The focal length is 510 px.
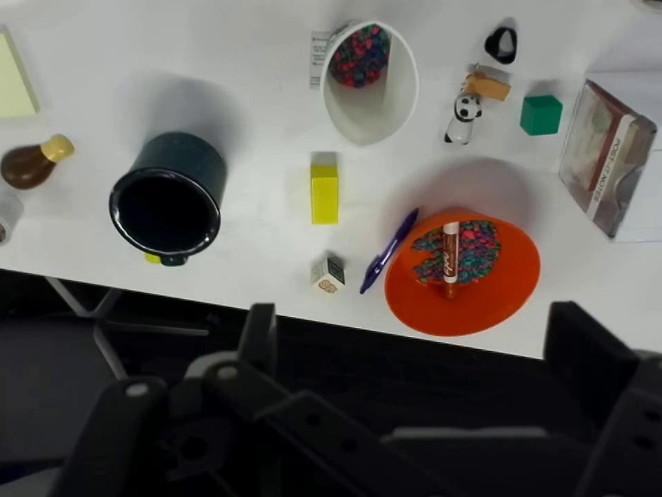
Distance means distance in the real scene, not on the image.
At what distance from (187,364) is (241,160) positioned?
54.34 inches

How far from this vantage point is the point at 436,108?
0.522 metres

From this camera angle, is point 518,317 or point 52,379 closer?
point 518,317

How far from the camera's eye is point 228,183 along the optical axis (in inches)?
22.15

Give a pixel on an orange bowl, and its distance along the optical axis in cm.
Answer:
[469, 314], 63.8 cm

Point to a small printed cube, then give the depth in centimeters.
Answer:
[329,274], 60.7 centimeters

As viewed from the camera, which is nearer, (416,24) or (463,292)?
(416,24)

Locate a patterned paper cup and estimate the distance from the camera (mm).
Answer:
[372, 121], 453 mm

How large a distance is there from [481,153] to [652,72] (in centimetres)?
17.3

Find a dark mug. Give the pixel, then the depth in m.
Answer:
(194, 161), 0.483 m

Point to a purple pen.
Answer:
(388, 250)

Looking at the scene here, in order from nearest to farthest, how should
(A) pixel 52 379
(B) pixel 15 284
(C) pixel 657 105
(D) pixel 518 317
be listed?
(C) pixel 657 105, (D) pixel 518 317, (A) pixel 52 379, (B) pixel 15 284

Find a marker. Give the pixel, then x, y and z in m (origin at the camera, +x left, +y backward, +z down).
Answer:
(450,248), at (-0.141, -0.600, 0.001)

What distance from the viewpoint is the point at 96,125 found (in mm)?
517

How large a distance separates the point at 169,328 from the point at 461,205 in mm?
1233

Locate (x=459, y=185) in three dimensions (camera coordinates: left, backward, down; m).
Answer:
(-0.145, -0.578, -0.072)

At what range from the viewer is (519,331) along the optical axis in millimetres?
727

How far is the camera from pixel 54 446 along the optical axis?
1.201 meters

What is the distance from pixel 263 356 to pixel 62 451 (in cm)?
134.7

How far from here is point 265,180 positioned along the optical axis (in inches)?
22.17

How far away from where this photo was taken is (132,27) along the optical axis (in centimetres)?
46.2

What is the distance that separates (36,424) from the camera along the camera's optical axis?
3.783 feet

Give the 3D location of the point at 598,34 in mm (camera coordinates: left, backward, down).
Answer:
(-252, -485, -202)
